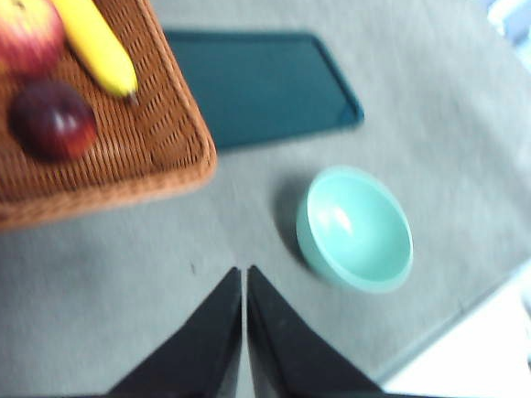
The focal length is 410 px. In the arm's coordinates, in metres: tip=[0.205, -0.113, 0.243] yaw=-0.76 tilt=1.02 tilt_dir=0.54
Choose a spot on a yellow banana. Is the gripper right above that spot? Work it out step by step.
Yellow banana: at (83, 26)
Where the gripper would land: (123, 390)
Offset right in the picture ≈ -0.087 m
Offset up in the picture ≈ 0.272 m
Picture right, in the arm's axes = (cos(yaw), sin(yaw)) = (cos(-0.76), sin(-0.76)) = (0.725, -0.689)
Picture up, in the arm's axes = (-sin(yaw), cos(yaw)) = (0.689, 0.725)
Move = offset right × picture right + offset up × picture up = -0.087 × (0.725, -0.689) + 0.272 × (0.689, 0.725) = (0.124, 0.257) m
Goal = tip + move = (0.205, -0.113) + (0.124, 0.257) = (0.329, 0.144) m
Distance to move = √(0.124² + 0.257²) = 0.285 m
Lined up (within 0.02 m)? 0.285 ≥ 0.02, so no
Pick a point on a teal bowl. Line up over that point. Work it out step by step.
Teal bowl: at (354, 228)
Where the gripper would land: (123, 390)
Offset right in the picture ≈ 0.228 m
Offset up in the picture ≈ 0.172 m
Picture right, in the arm's axes = (cos(yaw), sin(yaw)) = (cos(-0.76), sin(-0.76)) = (0.725, -0.689)
Picture up, in the arm's axes = (-sin(yaw), cos(yaw)) = (0.689, 0.725)
Move = offset right × picture right + offset up × picture up = 0.228 × (0.725, -0.689) + 0.172 × (0.689, 0.725) = (0.284, -0.032) m
Goal = tip + move = (0.205, -0.113) + (0.284, -0.032) = (0.489, -0.145) m
Distance to move = √(0.284² + (-0.032)²) = 0.286 m
Lined up before the move (within 0.02 m)? 0.286 ≥ 0.02, so no
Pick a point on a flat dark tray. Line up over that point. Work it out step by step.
Flat dark tray: at (261, 82)
Where the gripper would land: (123, 390)
Offset right in the picture ≈ 0.109 m
Offset up in the picture ≈ 0.337 m
Picture right, in the arm's axes = (cos(yaw), sin(yaw)) = (cos(-0.76), sin(-0.76)) = (0.725, -0.689)
Picture up, in the arm's axes = (-sin(yaw), cos(yaw)) = (0.689, 0.725)
Move = offset right × picture right + offset up × picture up = 0.109 × (0.725, -0.689) + 0.337 × (0.689, 0.725) = (0.311, 0.169) m
Goal = tip + move = (0.205, -0.113) + (0.311, 0.169) = (0.516, 0.056) m
Distance to move = √(0.311² + 0.169²) = 0.354 m
Lined up before the move (within 0.02 m)? 0.354 ≥ 0.02, so no
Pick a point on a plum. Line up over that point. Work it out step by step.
Plum: at (53, 121)
Where the gripper would land: (123, 390)
Offset right in the picture ≈ -0.085 m
Offset up in the picture ≈ 0.156 m
Picture right, in the arm's axes = (cos(yaw), sin(yaw)) = (cos(-0.76), sin(-0.76)) = (0.725, -0.689)
Picture up, in the arm's axes = (-sin(yaw), cos(yaw)) = (0.689, 0.725)
Move = offset right × picture right + offset up × picture up = -0.085 × (0.725, -0.689) + 0.156 × (0.689, 0.725) = (0.046, 0.172) m
Goal = tip + move = (0.205, -0.113) + (0.046, 0.172) = (0.251, 0.059) m
Distance to move = √(0.046² + 0.172²) = 0.178 m
Lined up before the move (within 0.02 m)? 0.178 ≥ 0.02, so no
